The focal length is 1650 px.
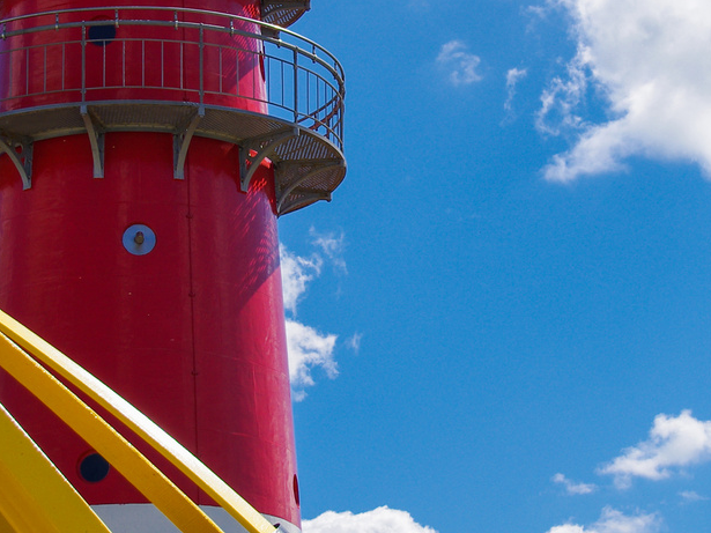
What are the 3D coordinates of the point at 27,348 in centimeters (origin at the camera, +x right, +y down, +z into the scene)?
(-244, 61, 1238)

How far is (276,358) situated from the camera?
20890mm

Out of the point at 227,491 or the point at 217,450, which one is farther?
the point at 217,450

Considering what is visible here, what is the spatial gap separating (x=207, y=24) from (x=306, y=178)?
2.60 m

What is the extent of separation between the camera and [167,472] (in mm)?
18943

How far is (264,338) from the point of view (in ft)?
67.8

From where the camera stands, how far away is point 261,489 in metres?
19.8

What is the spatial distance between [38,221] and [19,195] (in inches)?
22.4

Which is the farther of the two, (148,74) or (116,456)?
(148,74)

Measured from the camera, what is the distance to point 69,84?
806 inches

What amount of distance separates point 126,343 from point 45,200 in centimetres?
219

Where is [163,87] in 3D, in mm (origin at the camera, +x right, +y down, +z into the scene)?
(-2363, -2204, 20272)

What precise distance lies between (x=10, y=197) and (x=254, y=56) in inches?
143

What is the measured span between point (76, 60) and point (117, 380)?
415 centimetres

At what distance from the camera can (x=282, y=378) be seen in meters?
20.9

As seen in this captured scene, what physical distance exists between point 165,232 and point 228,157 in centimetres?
146

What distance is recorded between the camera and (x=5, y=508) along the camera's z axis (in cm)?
1077

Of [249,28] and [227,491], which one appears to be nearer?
[227,491]

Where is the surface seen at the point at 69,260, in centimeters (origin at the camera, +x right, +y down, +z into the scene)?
(-342, -7, 1988)

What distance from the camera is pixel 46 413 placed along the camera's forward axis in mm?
19146

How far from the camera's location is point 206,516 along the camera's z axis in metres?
10.7
